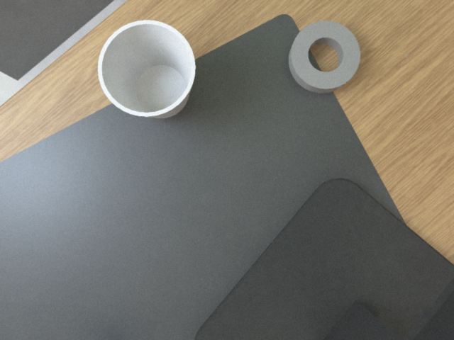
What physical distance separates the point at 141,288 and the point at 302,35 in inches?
10.90

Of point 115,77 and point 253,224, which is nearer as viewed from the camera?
point 115,77

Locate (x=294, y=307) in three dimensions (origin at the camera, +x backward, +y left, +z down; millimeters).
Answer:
(-440, -61, 124)

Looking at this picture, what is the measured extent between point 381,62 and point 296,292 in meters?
0.230

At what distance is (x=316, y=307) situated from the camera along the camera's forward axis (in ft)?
1.445

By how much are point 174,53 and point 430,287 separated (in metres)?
0.311

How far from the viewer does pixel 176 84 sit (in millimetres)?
457

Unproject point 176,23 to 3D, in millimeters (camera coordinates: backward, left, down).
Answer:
(-464, 48, -140)

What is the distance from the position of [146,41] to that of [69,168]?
143 mm

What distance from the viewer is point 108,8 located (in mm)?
1078

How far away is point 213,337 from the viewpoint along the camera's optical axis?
43.9cm

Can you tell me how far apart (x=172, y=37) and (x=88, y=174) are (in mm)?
156

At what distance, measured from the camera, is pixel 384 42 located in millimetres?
463

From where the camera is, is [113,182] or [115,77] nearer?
[115,77]

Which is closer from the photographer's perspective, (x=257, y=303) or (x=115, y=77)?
(x=115, y=77)

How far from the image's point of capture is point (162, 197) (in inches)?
17.94

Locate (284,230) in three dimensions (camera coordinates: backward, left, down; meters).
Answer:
(-0.445, -0.052, 0.056)

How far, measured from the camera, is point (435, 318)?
286mm

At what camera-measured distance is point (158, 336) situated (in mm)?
449

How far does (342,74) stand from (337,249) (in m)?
0.160

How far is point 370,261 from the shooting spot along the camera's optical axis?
44.2 cm
